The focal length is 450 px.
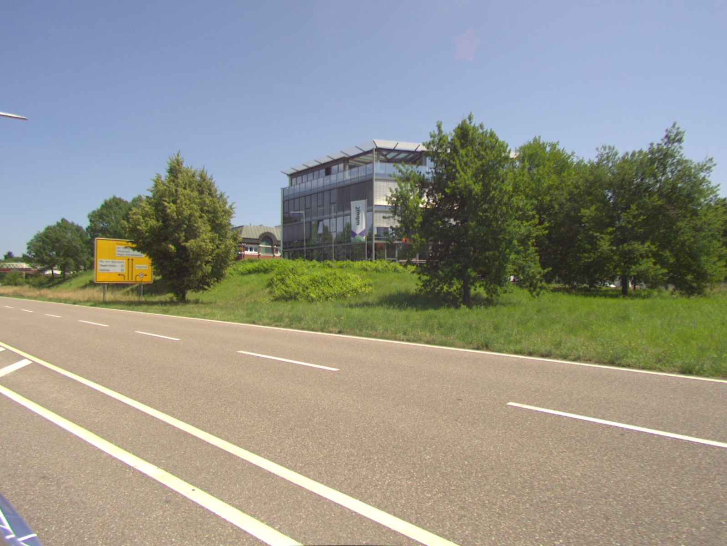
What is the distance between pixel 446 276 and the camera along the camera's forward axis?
2156 cm

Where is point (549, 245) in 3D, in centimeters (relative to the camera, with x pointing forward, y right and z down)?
(3572, 1441, -209)

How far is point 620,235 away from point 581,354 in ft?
101

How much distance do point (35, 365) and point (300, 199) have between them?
50179 mm

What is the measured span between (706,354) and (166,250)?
2749 centimetres

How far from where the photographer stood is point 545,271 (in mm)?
22246

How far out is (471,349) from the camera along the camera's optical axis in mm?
9640

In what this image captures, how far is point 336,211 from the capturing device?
5234cm

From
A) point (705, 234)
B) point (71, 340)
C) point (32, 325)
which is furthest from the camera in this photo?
point (705, 234)

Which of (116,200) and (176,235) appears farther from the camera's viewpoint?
(116,200)

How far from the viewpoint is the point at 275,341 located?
37.3ft

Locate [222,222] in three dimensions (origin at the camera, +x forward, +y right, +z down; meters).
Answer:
(30.70, -9.63, -3.36)

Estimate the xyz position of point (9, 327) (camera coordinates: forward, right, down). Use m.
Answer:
(16.05, -12.85, 1.92)

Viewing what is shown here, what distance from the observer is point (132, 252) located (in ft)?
109

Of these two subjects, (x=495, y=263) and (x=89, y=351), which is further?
(x=495, y=263)

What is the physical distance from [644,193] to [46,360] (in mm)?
34306

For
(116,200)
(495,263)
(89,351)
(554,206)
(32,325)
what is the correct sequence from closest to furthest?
1. (89,351)
2. (32,325)
3. (495,263)
4. (554,206)
5. (116,200)

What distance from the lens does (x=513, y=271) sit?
75.6 ft

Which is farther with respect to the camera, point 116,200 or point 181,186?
point 116,200

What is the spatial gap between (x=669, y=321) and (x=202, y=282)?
2584 cm

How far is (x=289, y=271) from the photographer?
119 ft

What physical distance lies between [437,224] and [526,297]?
8082 millimetres

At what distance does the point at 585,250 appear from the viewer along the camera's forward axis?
33083mm
